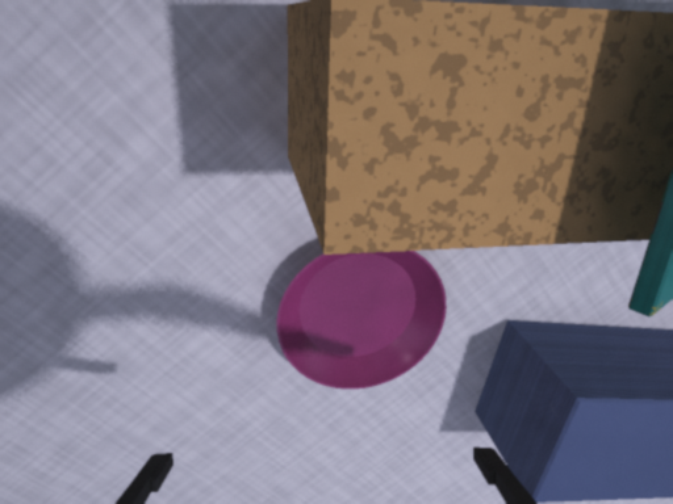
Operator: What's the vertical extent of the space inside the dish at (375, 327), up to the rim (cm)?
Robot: 1 cm.
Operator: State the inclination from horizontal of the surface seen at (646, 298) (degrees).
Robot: 60°.
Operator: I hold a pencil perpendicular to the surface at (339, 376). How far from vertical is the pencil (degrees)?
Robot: 48°.
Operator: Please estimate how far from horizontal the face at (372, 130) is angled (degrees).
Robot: 0°.
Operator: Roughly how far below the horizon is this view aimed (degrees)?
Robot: 63°.
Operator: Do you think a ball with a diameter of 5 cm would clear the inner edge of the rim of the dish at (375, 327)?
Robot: Yes.
